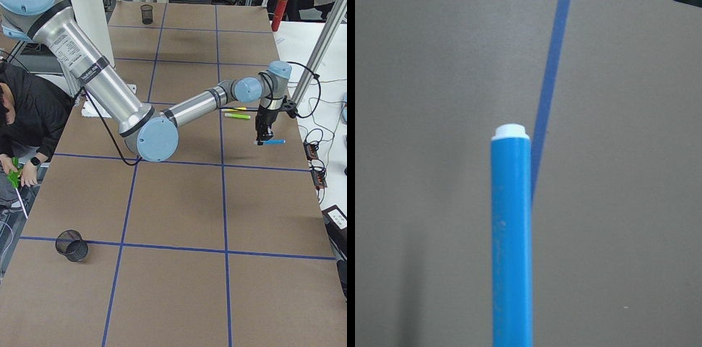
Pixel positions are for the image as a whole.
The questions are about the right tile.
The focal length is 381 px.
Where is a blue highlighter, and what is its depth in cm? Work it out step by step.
Pixel: (512, 257)
Edges: (492, 260), (531, 260)
Apparent size = 531 - 492 = 39 px
Physical size ≈ 1.4 cm
Distance from the camera = focal length · physical size / apparent size = 381 · 1.4 / 39 = 13.7 cm
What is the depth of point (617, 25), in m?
0.31
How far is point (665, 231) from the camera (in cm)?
31.5
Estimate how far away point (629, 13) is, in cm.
31.0
